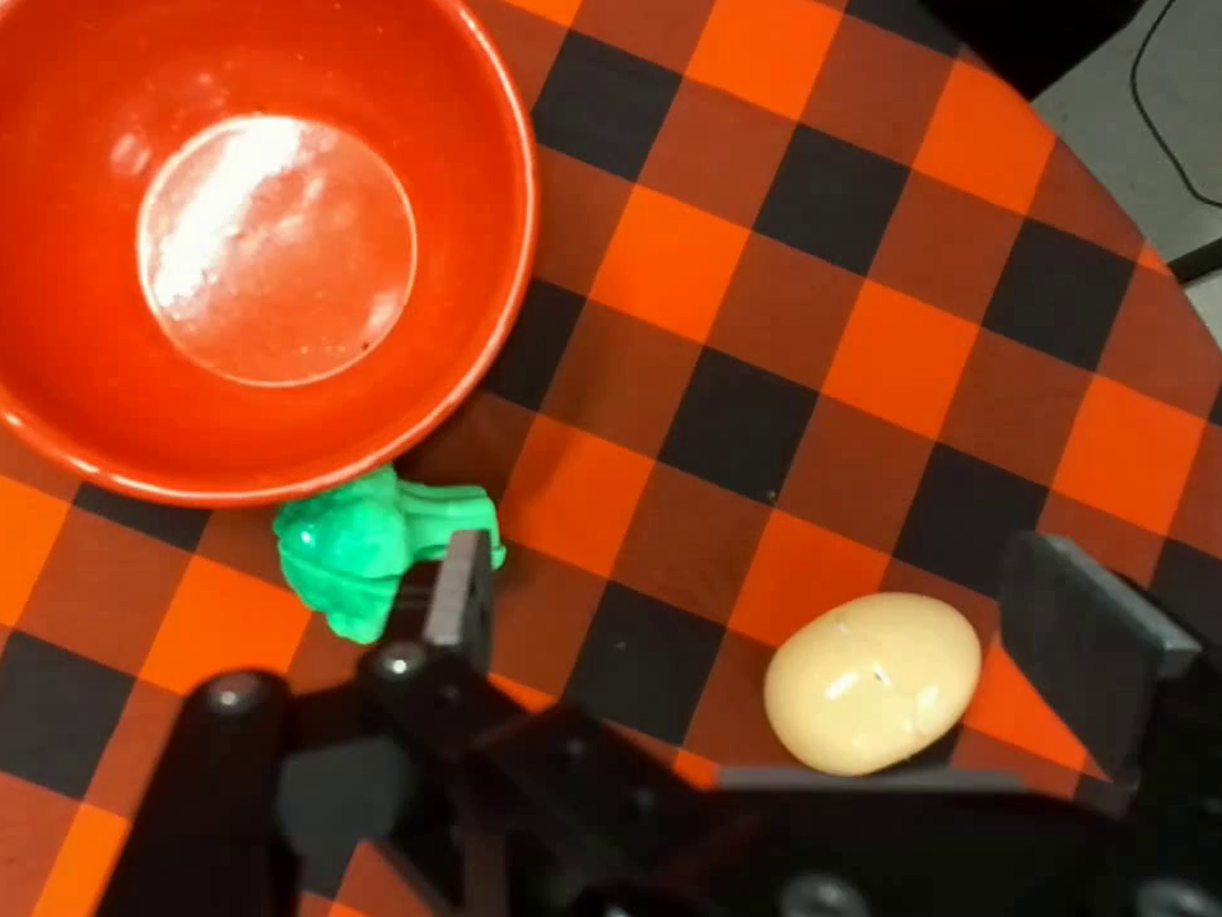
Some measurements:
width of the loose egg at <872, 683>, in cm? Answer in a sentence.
To fit around the loose egg at <872, 683>, the fingers should spread 4.4 cm.
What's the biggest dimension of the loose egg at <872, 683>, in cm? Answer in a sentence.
The length of the loose egg at <872, 683> is about 6.3 cm.
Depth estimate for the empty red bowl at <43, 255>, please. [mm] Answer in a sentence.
Measured from the camera, the empty red bowl at <43, 255> is 271 mm away.
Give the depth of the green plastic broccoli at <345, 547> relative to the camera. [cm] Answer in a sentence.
The distance between the lens and the green plastic broccoli at <345, 547> is 24.3 cm.
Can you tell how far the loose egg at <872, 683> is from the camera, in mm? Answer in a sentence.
In camera coordinates, the loose egg at <872, 683> has a depth of 250 mm.
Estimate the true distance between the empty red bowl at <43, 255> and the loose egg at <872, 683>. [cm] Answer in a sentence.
Measured point to point, the empty red bowl at <43, 255> and the loose egg at <872, 683> are 26.3 cm apart.
